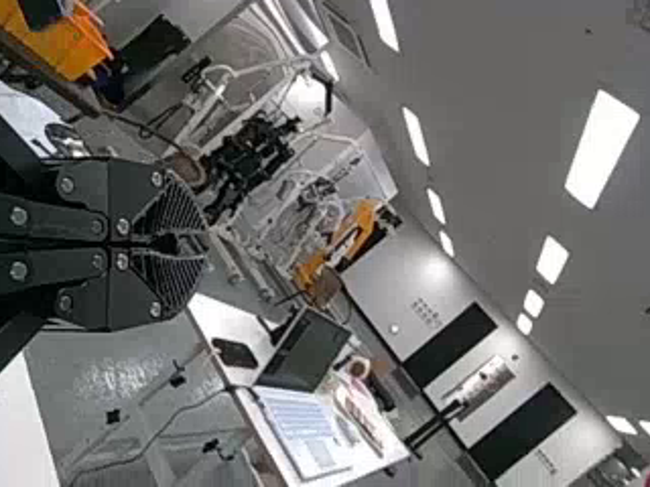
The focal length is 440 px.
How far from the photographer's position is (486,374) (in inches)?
323.67

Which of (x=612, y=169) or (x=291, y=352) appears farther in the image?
(x=612, y=169)

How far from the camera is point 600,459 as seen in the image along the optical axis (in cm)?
779.1

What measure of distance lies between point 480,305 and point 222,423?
22.885 ft

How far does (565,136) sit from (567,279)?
2.412 metres

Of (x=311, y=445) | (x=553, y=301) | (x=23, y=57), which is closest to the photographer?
(x=311, y=445)

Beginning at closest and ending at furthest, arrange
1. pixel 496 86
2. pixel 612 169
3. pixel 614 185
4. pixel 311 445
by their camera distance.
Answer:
pixel 311 445 → pixel 612 169 → pixel 614 185 → pixel 496 86

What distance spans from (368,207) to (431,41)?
287.6cm

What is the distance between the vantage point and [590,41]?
2287mm

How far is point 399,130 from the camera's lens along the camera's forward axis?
20.964ft

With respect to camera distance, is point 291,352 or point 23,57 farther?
point 23,57

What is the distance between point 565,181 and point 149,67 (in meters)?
4.019

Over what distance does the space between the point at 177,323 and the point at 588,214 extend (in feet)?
10.757

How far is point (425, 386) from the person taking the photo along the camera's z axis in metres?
8.319

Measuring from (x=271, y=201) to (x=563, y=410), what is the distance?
677.8 cm

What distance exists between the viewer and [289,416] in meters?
1.096

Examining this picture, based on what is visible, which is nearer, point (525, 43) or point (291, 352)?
point (291, 352)

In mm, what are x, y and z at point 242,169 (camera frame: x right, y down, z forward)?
(-605, -551, 3306)

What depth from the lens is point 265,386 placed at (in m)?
1.101

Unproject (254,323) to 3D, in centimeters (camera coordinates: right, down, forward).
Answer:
(-22.5, 26.0, 144.6)

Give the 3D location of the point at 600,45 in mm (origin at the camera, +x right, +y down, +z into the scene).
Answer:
(1460, -1052, 2240)

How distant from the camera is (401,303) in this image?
8.408 m

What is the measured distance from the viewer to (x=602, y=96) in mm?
2317
